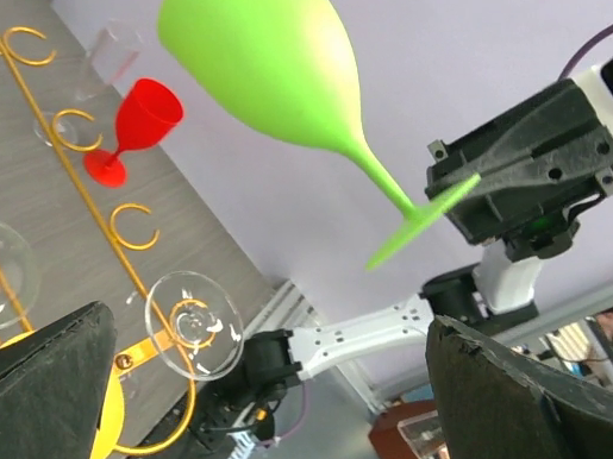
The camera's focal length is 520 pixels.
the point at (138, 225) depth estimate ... 0.812m
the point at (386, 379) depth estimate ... 1.028m
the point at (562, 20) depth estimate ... 0.724m
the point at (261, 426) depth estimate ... 0.769m
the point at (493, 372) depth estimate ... 0.100m
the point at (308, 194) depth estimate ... 0.950m
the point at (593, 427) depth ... 0.069m
